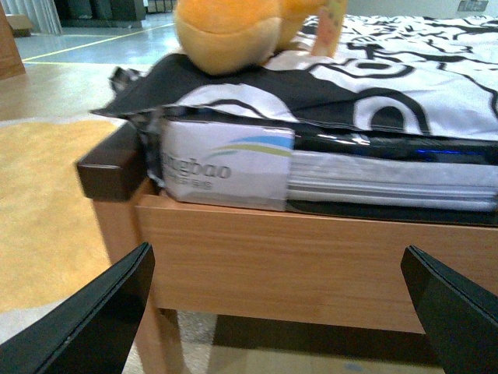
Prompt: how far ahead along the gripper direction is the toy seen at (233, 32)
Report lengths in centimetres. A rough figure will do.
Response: 21

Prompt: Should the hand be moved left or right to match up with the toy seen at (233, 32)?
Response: left

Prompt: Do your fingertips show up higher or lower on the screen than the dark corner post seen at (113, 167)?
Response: lower

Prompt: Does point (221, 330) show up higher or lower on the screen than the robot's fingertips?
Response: lower

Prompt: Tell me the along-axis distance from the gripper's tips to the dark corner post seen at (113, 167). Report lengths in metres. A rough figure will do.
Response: 0.15

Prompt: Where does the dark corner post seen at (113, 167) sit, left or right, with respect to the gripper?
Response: left

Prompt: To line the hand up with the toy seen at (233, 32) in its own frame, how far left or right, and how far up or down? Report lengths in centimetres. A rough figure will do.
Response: 2 to the left; 6 up

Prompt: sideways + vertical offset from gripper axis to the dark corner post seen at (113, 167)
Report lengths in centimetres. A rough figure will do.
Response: 12 to the left; 4 down

